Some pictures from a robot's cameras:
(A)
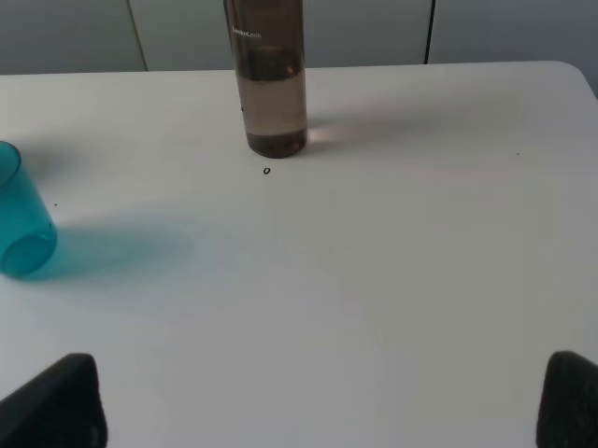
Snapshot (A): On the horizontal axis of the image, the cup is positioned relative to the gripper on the left.
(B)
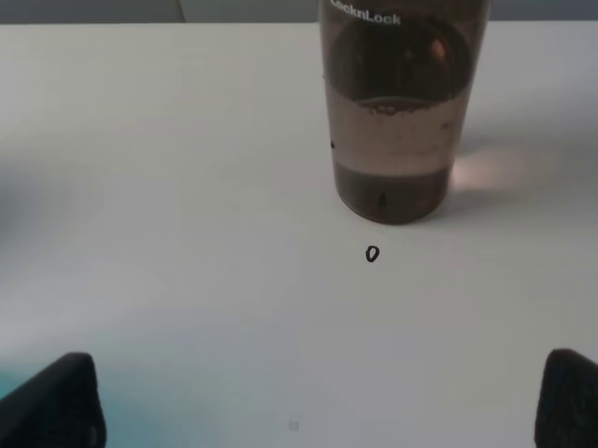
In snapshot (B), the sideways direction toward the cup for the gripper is right.
